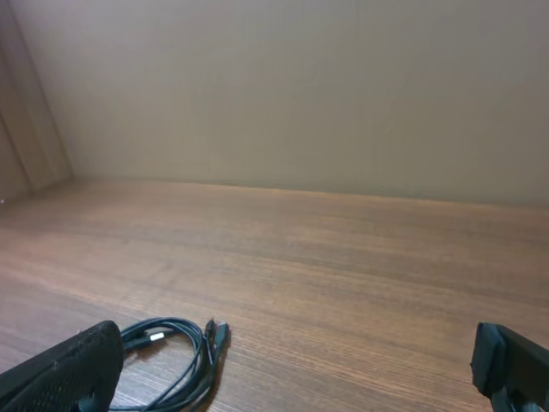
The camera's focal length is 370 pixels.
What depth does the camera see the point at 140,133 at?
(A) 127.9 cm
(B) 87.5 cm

B

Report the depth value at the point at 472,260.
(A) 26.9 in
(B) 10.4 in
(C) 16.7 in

C

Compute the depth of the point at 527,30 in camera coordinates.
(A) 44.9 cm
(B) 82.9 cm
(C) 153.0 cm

A

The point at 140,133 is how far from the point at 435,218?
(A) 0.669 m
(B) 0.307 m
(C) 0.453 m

A

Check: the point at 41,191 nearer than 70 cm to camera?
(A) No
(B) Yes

A

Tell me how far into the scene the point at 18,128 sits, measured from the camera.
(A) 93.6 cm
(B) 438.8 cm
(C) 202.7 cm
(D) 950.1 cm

A

